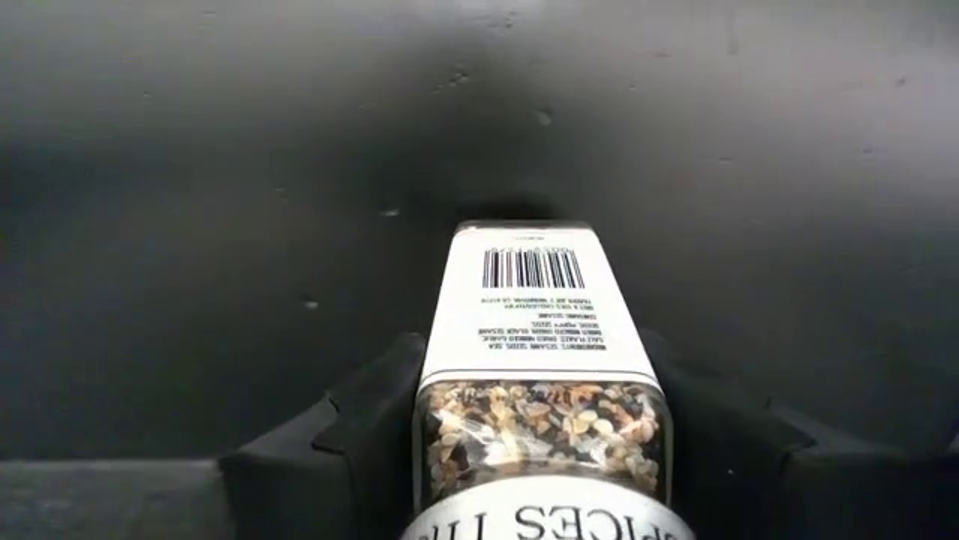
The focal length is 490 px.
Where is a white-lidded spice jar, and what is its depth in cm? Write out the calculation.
Pixel: (541, 402)
Endpoints: (421, 375), (654, 375)
Span in pixels = 654 - 421 = 233 px
Actual span ≈ 3.7 cm
Distance from the camera = focal length · actual span / span in pixels = 490 · 3.7 / 233 = 7.8 cm
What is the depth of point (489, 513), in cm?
5.9
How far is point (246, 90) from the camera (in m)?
0.140
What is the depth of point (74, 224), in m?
0.153
